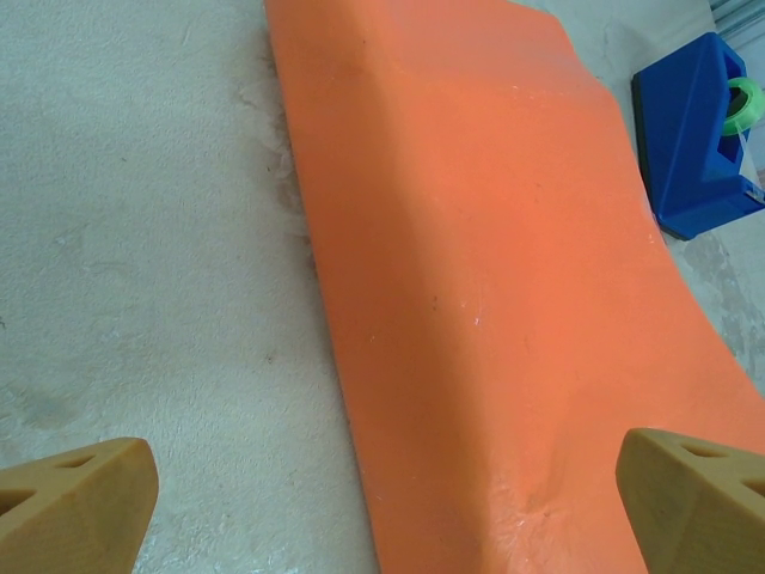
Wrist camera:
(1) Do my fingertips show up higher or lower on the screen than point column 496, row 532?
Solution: Higher
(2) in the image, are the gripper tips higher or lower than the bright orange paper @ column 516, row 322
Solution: Lower
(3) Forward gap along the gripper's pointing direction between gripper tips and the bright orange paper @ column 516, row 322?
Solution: ~6.7 cm
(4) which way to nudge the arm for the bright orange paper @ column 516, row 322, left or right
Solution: Right
